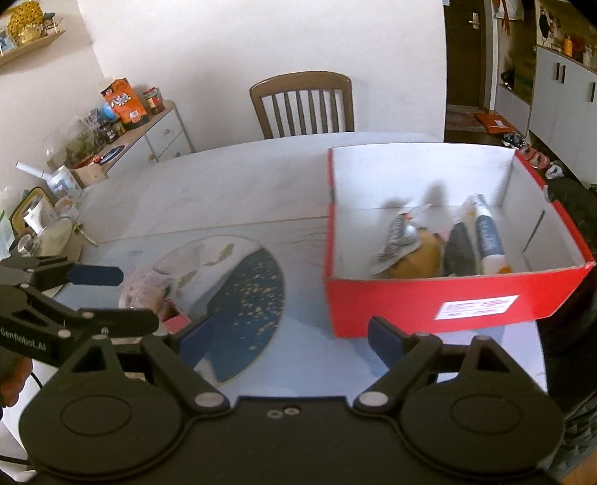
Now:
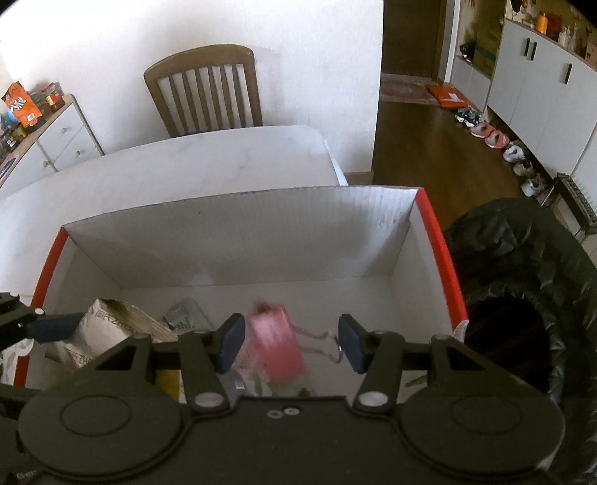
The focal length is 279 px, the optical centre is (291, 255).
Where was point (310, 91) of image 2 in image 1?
[391, 117]
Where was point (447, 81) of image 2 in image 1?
[492, 109]
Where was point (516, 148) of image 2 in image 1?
[556, 167]
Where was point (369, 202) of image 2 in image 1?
[495, 157]
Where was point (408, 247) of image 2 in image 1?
[511, 182]
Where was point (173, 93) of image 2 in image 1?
[274, 110]
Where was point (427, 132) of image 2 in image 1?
hidden
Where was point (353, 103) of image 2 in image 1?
[424, 128]
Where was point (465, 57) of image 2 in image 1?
[506, 85]
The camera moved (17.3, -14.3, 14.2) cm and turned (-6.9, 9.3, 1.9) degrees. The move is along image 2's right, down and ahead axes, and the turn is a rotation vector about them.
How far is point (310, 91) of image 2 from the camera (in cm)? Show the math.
Same point in image 1: (391, 117)
Lens distortion: too large to triangulate
Depth by eye ~ 89.4 cm
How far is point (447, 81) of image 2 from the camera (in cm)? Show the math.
Same point in image 1: (492, 109)
Lens distortion: too large to triangulate
Depth by eye ~ 179.6 cm
